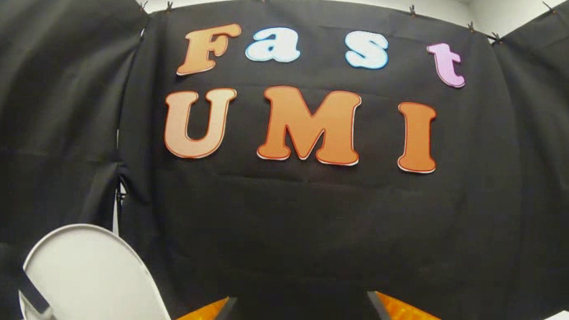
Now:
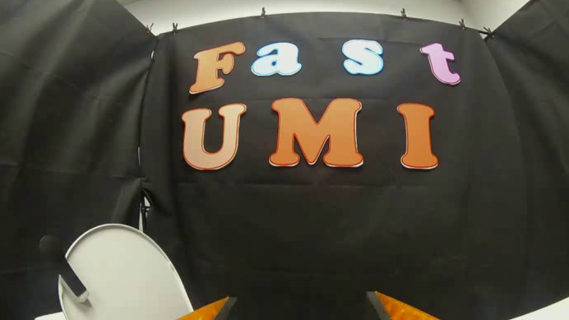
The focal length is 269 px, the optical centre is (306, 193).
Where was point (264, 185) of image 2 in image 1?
[249, 179]
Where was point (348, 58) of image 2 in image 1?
[350, 50]
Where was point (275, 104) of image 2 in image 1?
[269, 92]
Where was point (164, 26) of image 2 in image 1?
[158, 4]
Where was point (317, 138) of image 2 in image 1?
[311, 132]
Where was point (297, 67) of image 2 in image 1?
[295, 54]
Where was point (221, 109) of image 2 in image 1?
[209, 93]
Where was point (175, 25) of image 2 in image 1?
[170, 4]
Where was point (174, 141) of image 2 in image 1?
[156, 125]
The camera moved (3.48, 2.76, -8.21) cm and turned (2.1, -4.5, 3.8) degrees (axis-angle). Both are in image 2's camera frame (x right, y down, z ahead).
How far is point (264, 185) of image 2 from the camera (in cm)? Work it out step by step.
Same point in image 1: (249, 179)
Lens distortion: small
Corrected for the turn = (249, 179) rotated by (-2.1, 4.5, -3.8) degrees = (270, 192)
Shift in y = 192 - 185 = 7 px, too small to triangulate
Estimated depth ~ 116.8 cm
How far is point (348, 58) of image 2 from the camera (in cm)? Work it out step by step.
Same point in image 1: (350, 50)
Lens distortion: too large to triangulate
Estimated depth ~ 114.5 cm
